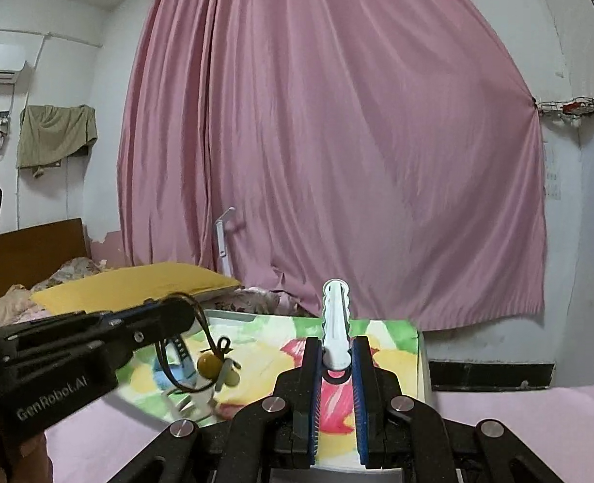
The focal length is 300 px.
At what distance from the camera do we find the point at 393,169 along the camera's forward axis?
1171 millimetres

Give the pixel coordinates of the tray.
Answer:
(422,355)

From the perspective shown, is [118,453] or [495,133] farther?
[495,133]

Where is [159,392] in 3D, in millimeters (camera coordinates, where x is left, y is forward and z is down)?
(166, 288, 168)

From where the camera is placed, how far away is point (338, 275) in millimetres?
1365

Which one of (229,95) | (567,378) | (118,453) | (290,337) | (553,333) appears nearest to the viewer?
(118,453)

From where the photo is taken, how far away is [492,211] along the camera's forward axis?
1.050 meters

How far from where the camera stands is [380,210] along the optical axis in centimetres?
122.4

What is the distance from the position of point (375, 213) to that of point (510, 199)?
602 millimetres

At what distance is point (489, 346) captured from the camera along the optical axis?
1142 millimetres

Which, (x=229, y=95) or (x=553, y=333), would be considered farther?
(x=229, y=95)

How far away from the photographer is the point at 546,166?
3.103 feet

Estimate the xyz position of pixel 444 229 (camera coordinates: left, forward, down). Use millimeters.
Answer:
(-605, 1123, -60)

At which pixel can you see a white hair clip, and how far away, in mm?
(336, 316), 136 mm

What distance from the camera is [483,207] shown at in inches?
41.55

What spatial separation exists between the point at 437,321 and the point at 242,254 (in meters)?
1.021

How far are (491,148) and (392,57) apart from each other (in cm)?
58.6

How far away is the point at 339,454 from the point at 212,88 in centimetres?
168.8

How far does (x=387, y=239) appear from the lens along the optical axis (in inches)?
48.61
